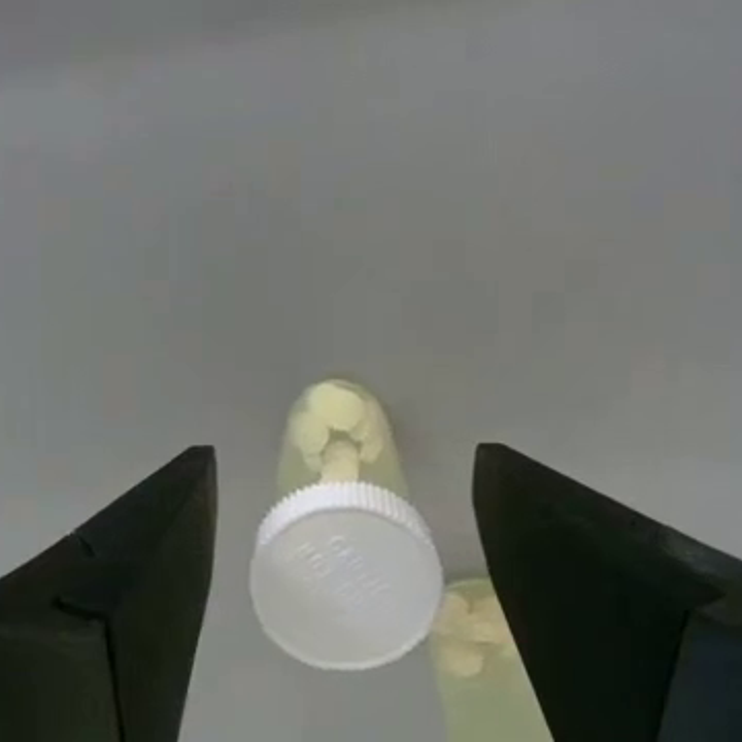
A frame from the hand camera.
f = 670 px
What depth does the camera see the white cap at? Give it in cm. 8cm.
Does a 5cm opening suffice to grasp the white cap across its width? Yes.
